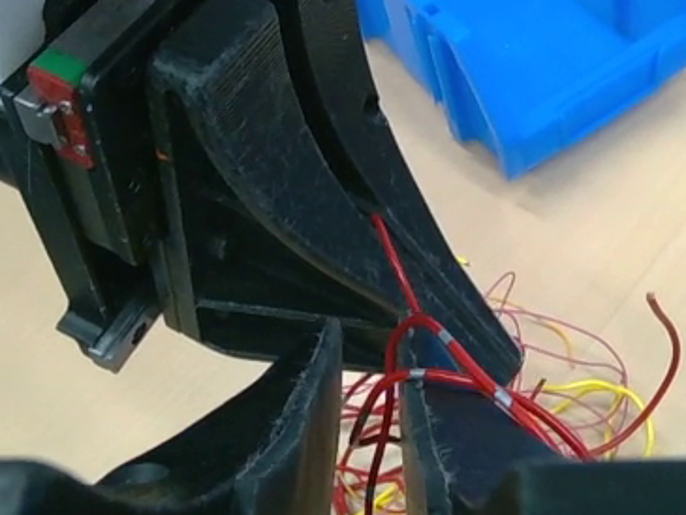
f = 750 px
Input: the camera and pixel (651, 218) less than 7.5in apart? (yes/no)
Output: No
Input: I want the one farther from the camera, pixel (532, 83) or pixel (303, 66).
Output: Pixel (532, 83)
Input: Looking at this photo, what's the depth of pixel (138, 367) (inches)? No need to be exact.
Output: 18in
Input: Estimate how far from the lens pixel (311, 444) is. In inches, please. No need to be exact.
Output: 4in
